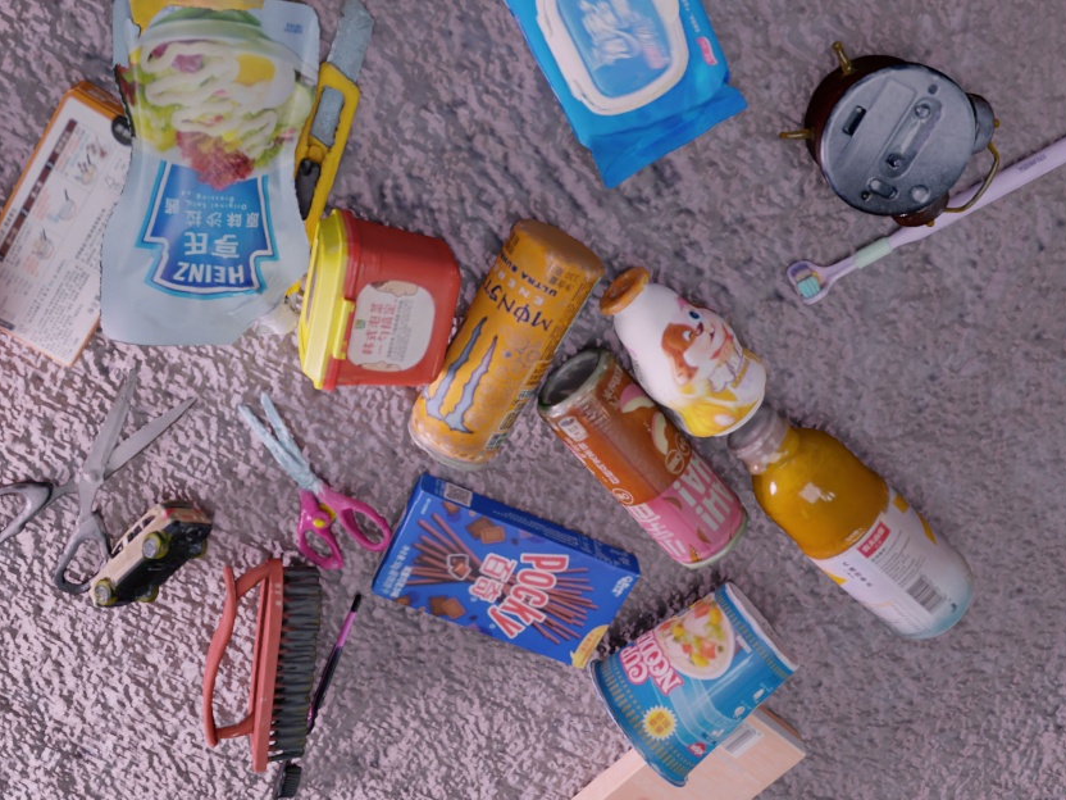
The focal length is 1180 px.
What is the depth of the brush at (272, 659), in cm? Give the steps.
Edges: (280, 558), (253, 770)
Physical size parallel to the image plane: about 14.0 cm
Size in pixels = sqrt((280 - 253)^2 + (770 - 558)^2) = 214 px
Depth = focal length * physical size / size in pixels = 1180 * 14.0 / 214 = 77.2 cm
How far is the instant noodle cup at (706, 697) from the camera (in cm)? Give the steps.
Edges: (624, 733), (771, 631)
Physical size parallel to the image plane: about 11.7 cm
Size in pixels = sqrt((771 - 624)^2 + (733 - 631)^2) = 179 px
Depth = focal length * physical size / size in pixels = 1180 * 11.7 / 179 = 77.1 cm
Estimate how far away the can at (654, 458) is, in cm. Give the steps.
Edges: (557, 367), (723, 556)
Physical size parallel to the image plane: about 15.4 cm
Size in pixels = sqrt((723 - 557)^2 + (556 - 367)^2) = 252 px
Depth = focal length * physical size / size in pixels = 1180 * 15.4 / 252 = 72.1 cm
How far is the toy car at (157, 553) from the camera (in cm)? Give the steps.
Edges: (96, 606), (201, 507)
Physical size parallel to the image plane: about 9.2 cm
Size in pixels = sqrt((201 - 96)^2 + (606 - 507)^2) = 144 px
Depth = focal length * physical size / size in pixels = 1180 * 9.2 / 144 = 75.4 cm
